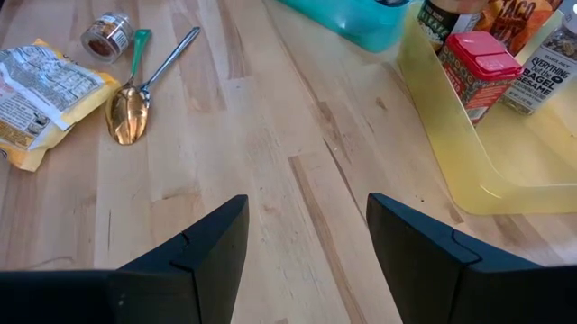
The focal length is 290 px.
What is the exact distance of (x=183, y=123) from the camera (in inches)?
12.41

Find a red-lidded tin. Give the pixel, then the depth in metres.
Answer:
(488, 62), 0.265 metres

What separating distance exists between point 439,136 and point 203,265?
0.957 feet

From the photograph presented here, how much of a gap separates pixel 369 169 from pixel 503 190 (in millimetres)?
110

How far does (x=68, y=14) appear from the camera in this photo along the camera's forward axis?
42.1cm

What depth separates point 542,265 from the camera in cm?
24.3

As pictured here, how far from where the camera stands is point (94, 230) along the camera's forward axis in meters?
0.246

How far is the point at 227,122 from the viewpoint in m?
0.318

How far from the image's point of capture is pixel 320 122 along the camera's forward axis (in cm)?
32.3

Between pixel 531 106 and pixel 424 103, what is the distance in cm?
12.7

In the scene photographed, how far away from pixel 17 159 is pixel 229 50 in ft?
0.829

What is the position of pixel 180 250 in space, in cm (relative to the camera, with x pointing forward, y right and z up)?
(6.6, -2.4, -2.0)

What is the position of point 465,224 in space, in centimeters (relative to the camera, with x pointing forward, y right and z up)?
(26.2, 15.8, -5.7)

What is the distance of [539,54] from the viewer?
0.299m

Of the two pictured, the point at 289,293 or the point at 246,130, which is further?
the point at 246,130

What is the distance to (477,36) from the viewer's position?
0.942 feet

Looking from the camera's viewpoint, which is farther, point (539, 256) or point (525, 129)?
point (525, 129)
